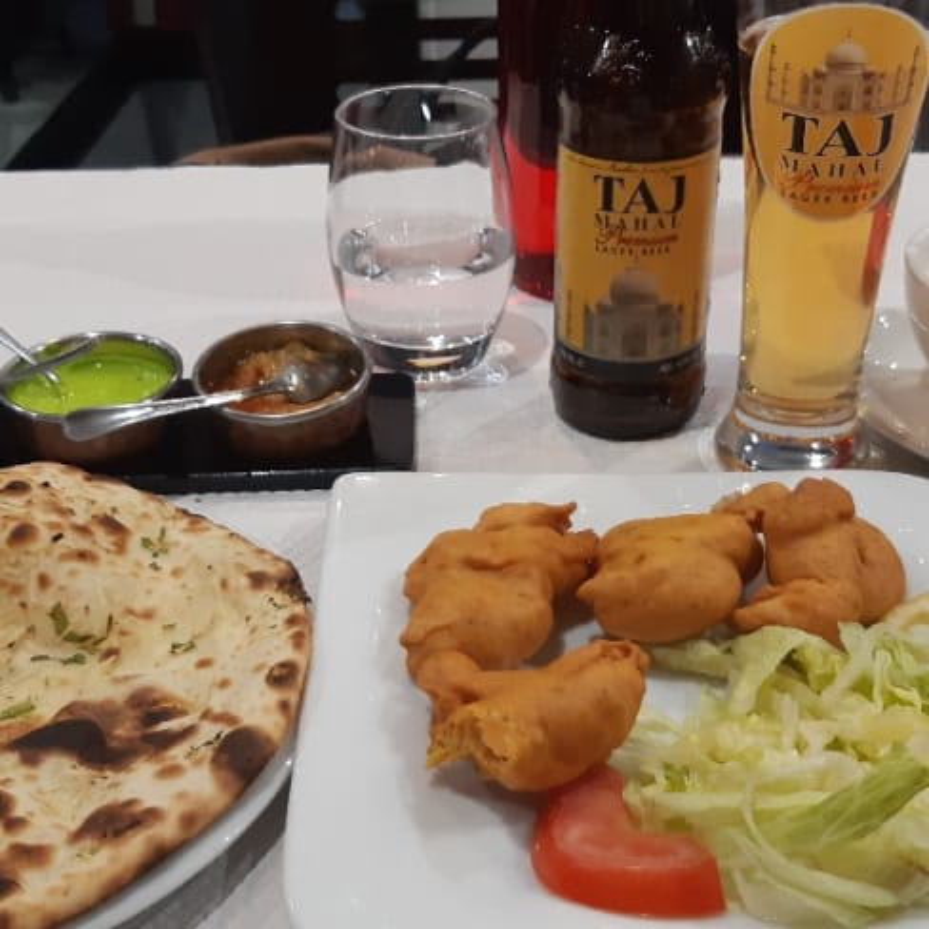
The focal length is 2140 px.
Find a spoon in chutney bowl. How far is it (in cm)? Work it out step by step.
Position in the image: (286, 385)
Opposite edges: (65, 427), (347, 374)
Apparent size = sqrt((347 - 65)**2 + (427 - 374)**2) = 287 px
True size ~ 10.2 cm
Depth = focal length * true size / apparent size = 2140 * 10.2 / 287 = 76.1 cm
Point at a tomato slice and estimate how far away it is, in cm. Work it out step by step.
Position in the image: (619, 855)
Opposite edges: (539, 813), (724, 907)
Apparent size = sqrt((724 - 539)**2 + (907 - 813)**2) = 208 px
True size ~ 5.4 cm
Depth = focal length * true size / apparent size = 2140 * 5.4 / 208 = 55.6 cm
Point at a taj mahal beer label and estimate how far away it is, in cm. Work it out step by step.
Position in the image: (632, 261)
Opposite edges: (625, 375), (640, 162)
Apparent size = sqrt((640 - 625)**2 + (375 - 162)**2) = 214 px
True size ~ 7.3 cm
Depth = focal length * true size / apparent size = 2140 * 7.3 / 214 = 73.0 cm
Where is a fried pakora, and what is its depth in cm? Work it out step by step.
Position in the image: (533, 712)
Opposite edges: (431, 730), (642, 695)
Apparent size = sqrt((642 - 431)**2 + (730 - 695)**2) = 214 px
True size ~ 5.7 cm
Depth = focal length * true size / apparent size = 2140 * 5.7 / 214 = 57.0 cm
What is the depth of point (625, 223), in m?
0.71
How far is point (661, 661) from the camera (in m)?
0.62
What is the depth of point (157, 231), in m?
0.94
